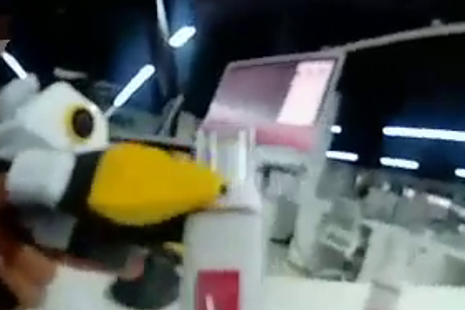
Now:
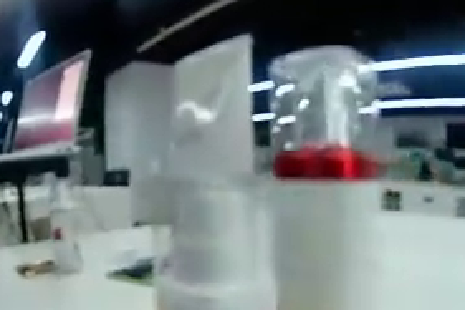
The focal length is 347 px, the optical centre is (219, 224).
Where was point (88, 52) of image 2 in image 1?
[340, 54]
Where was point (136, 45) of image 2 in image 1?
hidden
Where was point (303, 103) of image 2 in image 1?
moved
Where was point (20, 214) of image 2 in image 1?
hidden
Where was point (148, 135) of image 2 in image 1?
hidden
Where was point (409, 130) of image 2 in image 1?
out of view
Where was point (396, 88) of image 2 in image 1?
out of view
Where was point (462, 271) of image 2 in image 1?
out of view
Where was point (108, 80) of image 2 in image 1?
hidden
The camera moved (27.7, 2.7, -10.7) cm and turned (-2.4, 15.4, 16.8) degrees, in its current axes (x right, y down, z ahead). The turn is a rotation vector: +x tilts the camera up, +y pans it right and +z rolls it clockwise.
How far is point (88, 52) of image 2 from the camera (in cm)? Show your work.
Same point in image 1: (340, 54)
Lens distortion: too large to triangulate
Estimated depth ≈ 71.6 cm
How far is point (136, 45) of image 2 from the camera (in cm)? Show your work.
Same point in image 1: hidden, so can't triangulate
Estimated depth ≈ 419.5 cm
